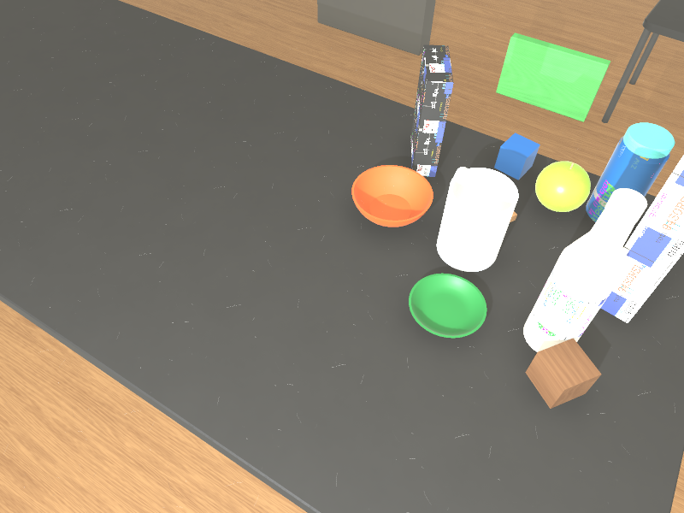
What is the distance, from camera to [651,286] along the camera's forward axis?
60.9 cm

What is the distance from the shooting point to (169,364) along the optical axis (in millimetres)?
623

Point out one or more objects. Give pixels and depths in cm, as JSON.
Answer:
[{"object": "cube", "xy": [516, 156], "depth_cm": 80.3}]

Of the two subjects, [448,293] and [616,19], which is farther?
[616,19]

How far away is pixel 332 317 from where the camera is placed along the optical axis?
2.185 feet

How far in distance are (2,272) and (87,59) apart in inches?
20.23

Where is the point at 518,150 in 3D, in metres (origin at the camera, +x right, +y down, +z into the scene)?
(0.265, -0.160, 0.806)

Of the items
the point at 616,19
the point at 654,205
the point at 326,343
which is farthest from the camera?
the point at 616,19

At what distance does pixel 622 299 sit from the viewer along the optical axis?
0.65m

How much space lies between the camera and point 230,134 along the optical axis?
0.89 meters

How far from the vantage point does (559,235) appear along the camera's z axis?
0.76 m

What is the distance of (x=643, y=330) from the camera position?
65.9cm

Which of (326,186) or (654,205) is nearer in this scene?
(654,205)

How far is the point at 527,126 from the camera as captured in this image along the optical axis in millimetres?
2375

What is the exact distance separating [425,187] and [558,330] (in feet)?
0.92

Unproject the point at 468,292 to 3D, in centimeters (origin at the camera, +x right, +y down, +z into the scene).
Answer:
(15.9, 4.6, 68.0)

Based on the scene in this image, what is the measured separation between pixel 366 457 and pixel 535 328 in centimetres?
24.3

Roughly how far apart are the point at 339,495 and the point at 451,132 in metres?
0.61
